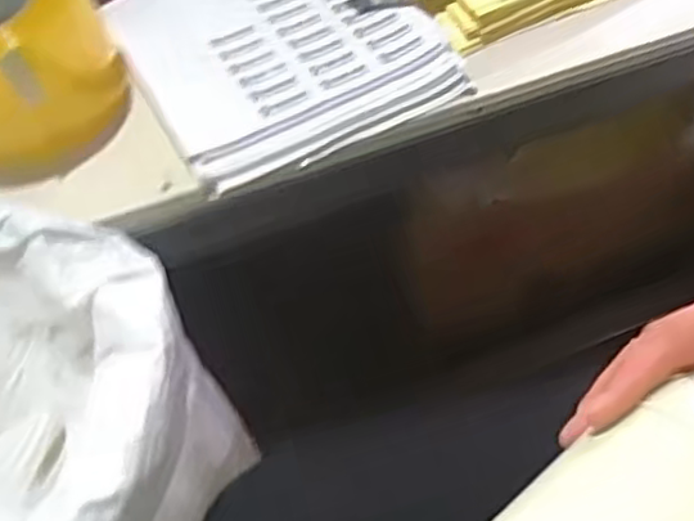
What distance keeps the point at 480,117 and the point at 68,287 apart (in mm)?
303

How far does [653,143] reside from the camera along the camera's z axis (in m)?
0.91

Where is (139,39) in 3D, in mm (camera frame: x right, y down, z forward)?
(-157, -172, 658)

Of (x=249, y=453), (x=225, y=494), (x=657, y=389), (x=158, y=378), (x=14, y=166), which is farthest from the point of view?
(x=14, y=166)

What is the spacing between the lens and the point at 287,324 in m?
0.94

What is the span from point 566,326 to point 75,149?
1.975ft

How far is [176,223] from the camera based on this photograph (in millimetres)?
602

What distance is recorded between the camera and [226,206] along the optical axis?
0.60 m

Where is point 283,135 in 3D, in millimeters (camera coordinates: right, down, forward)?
(-43, -88, 583)

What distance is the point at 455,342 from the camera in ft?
3.27

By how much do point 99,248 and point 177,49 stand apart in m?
0.23

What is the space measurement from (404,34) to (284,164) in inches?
5.48

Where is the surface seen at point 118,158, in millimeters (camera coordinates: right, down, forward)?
(-158, -73, 609)

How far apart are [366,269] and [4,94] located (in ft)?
1.38

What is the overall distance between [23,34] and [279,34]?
6.93 inches

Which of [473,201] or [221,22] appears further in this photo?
[473,201]

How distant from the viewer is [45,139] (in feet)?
2.14

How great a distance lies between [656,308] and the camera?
975 mm

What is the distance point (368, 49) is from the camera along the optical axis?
612 mm

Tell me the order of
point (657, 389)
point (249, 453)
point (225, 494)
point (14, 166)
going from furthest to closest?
point (14, 166), point (249, 453), point (225, 494), point (657, 389)

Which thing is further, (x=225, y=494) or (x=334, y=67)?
(x=334, y=67)

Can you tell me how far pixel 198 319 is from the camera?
910 mm
